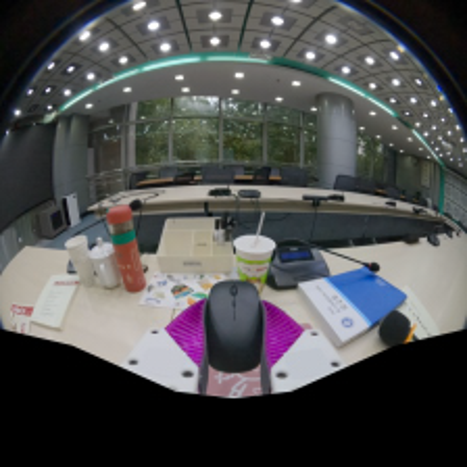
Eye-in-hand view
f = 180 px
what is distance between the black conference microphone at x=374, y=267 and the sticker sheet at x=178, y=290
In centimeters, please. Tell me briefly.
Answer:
That's roughly 57.1 cm.
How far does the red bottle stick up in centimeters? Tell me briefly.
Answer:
Its top is 21.6 cm up.
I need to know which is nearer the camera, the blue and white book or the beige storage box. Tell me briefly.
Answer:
the blue and white book
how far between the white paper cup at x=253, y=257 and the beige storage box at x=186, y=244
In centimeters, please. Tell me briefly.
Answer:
Straight line: 25.1 cm.
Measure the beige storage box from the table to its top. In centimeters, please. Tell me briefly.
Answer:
It stands 11.1 cm high.
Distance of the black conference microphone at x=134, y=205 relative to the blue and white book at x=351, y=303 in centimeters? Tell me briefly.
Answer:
About 61.1 cm.
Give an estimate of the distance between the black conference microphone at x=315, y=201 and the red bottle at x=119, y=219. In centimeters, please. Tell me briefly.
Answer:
I get 161.4 cm.
